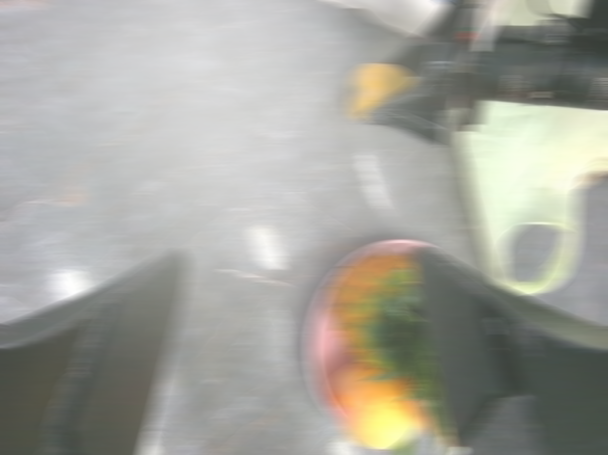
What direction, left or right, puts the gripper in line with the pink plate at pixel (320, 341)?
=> right
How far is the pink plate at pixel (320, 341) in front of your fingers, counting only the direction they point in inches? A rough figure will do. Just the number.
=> 3
